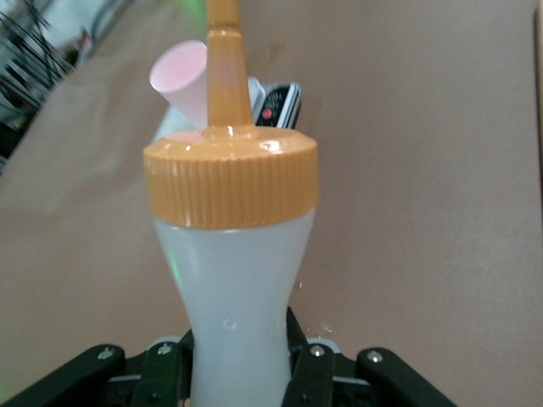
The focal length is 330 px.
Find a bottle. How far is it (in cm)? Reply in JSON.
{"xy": [232, 184], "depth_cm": 7.5}
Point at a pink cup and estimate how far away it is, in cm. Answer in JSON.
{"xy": [178, 78], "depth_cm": 36.0}
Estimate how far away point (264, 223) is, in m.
0.080
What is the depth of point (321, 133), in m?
0.406
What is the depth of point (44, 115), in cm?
70.2
